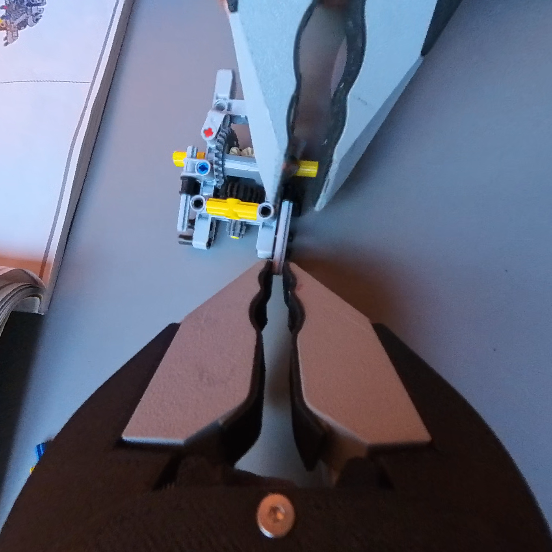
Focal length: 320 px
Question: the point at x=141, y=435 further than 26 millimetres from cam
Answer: Yes.

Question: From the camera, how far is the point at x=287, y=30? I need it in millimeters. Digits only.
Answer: 109

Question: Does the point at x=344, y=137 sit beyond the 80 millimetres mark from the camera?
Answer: Yes.

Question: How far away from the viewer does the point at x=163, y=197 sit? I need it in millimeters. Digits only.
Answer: 176

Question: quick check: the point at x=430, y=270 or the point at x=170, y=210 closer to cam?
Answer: point at x=430, y=270

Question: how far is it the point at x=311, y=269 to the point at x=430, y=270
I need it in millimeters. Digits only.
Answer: 55

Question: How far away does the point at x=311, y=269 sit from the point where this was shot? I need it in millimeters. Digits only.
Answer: 154

